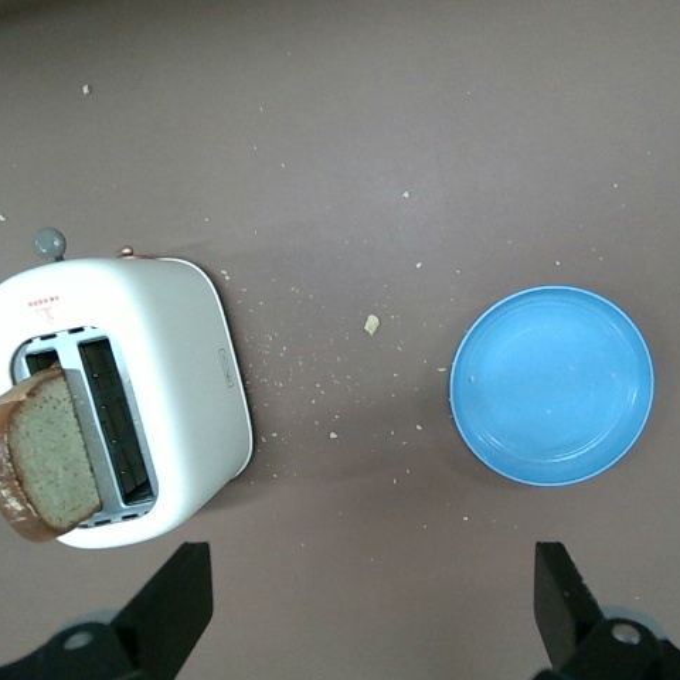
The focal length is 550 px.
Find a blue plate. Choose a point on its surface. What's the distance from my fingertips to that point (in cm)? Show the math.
Where the fingertips would meet: pixel (375, 553), depth ≈ 16.4 cm
Blue plate: pixel (551, 381), depth ≈ 55.1 cm
Ahead = object depth − fingertip depth = 55.1 − 16.4 = 38.7 cm
Right of the fingertips ≈ 15.3 cm
Down from the fingertips ≈ -2.6 cm
Distance = √(ahead² + right² + down²) = √(38.7² + 15.3² + (-2.6)²) = 41.7 cm
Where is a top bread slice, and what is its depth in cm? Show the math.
Pixel: (31, 452)
Edges: (13, 387), (56, 536)
Span in the image = √((56 − 13)² + (536 − 387)²) = 155 px
Physical span ≈ 10.4 cm
Distance = focal length × physical span / span in the image = 550 × 10.4 / 155 = 36.9 cm
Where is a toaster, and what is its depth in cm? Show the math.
Pixel: (136, 329)
Edges: (79, 259), (169, 529)
Span in the image = √((169 − 79)² + (529 − 259)²) = 285 px
Physical span ≈ 21.2 cm
Distance = focal length × physical span / span in the image = 550 × 21.2 / 285 = 40.9 cm
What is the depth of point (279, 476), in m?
0.58
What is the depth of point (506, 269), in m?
0.54
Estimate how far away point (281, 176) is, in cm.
53.9
